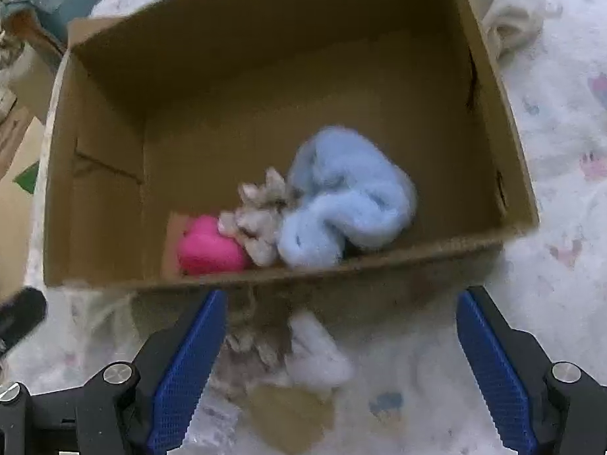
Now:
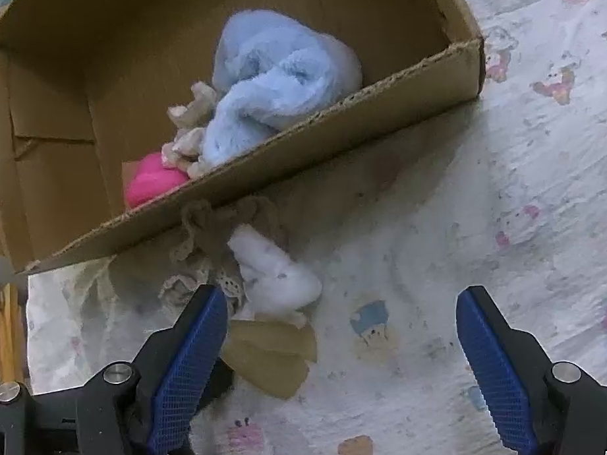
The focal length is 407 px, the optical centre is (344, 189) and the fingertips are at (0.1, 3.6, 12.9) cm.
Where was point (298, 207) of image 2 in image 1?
[341, 301]
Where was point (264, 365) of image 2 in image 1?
[282, 423]
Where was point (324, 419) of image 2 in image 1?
out of view
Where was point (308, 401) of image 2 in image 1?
out of view
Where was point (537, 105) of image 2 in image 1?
[549, 265]
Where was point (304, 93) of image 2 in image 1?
[381, 218]
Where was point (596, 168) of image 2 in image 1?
[585, 321]
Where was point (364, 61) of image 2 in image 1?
[420, 195]
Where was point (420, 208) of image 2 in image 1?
[445, 326]
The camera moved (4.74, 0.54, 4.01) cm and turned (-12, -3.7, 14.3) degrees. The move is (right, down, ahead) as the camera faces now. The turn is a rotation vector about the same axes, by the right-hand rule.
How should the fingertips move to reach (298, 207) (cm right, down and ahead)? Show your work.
Same point in image 1: (341, 301)
Lens distortion: small
Corrected for the turn = (341, 301) rotated by (12, 3.7, -14.3) degrees = (383, 208)
Parallax in x = 383 - 298 = 85 px
Pixels from centre = 383 - 344 = 39 px
Depth = (focal length * move right - pixels from centre * move ahead) / parallax = (407 * 4.74 - 39 * 4.01) / 85 = (1929.18 - 156.39) / 85 = 1772.79 / 85 = 20.9 cm
Right of the camera = (x - centre x) * depth / focal length = (298 - 344) * 20.9 / 407 = -2.4 cm
Down from the camera = (y - centre y) * depth / focal length = (207 - 189) * 20.9 / 407 = 0.9 cm
Offset = (right, down, depth) - fingertips = (-2.4, 0.9, 20.9) - (0.1, 3.6, 12.9) = (-2.5, -2.7, 8.0) cm
Would closing now pinch that exact spot? no
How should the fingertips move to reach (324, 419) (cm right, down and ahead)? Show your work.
Same point in image 1: out of view, so can't triangulate
Depth: about 16.5 cm
Right of the camera: about -0.9 cm
Down from the camera: about 10.5 cm
Offset = (right, down, depth) - fingertips = (-0.9, 10.5, 16.5) - (0.1, 3.6, 12.9) = (-1.0, 6.9, 3.6) cm
Would closing now pinch that exact spot? no
